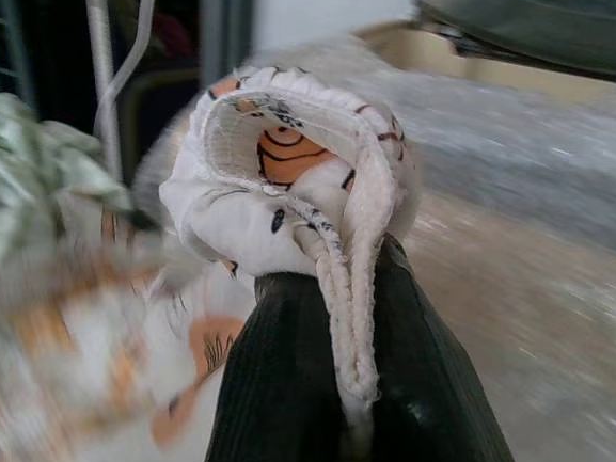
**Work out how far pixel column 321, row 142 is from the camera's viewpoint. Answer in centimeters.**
approx. 9.2 centimeters

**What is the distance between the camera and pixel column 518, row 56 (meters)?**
approx. 0.493 meters

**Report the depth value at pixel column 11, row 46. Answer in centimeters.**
approx. 102.1 centimeters

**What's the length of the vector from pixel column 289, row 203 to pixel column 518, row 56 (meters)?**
approx. 0.519 meters

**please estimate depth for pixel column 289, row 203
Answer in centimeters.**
approx. 7.7 centimeters

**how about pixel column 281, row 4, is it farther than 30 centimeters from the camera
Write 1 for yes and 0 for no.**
1

